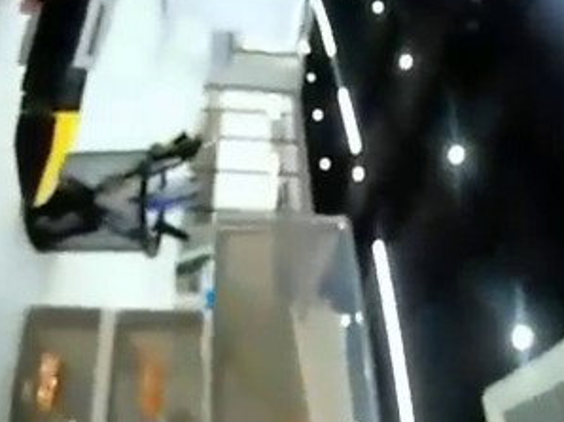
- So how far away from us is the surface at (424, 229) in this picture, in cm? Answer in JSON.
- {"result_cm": 349.3}
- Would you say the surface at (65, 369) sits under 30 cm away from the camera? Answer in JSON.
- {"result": true}
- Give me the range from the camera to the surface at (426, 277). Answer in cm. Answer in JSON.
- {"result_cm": 336.4}
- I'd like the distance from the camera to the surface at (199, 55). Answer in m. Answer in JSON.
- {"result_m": 1.356}
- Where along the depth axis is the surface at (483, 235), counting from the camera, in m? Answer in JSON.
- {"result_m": 2.676}
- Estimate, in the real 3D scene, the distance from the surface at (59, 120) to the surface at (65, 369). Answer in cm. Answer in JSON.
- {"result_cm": 15.0}
